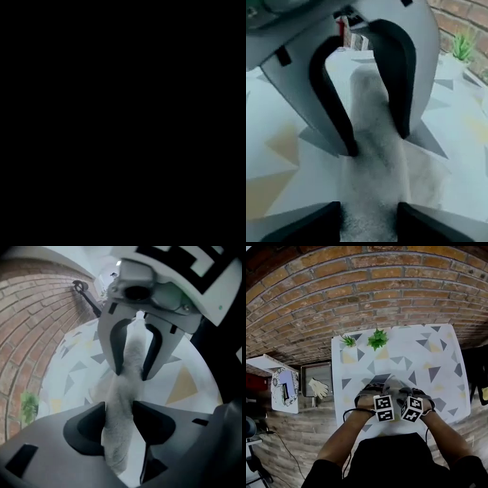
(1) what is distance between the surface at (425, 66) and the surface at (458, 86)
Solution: 0.269m
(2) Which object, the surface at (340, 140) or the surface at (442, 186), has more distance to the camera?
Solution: The surface at (442, 186)
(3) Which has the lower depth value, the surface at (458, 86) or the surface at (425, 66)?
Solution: The surface at (425, 66)
